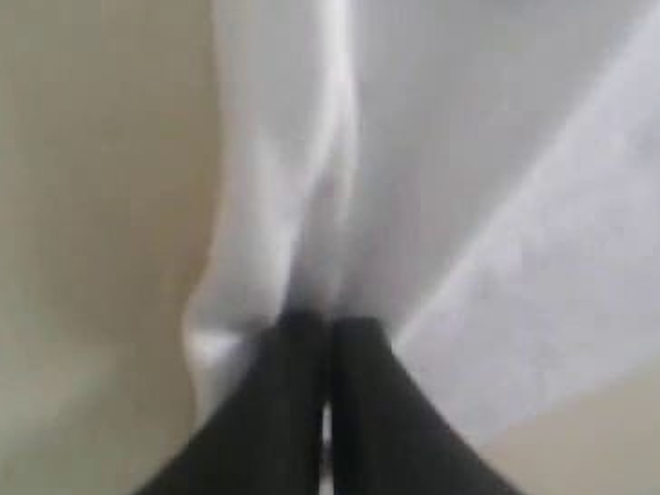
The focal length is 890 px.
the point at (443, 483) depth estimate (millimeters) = 86
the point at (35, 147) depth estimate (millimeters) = 96
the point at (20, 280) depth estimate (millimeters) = 104
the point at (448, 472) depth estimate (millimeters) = 88
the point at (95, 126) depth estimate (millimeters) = 98
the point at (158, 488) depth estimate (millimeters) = 85
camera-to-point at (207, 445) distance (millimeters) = 94
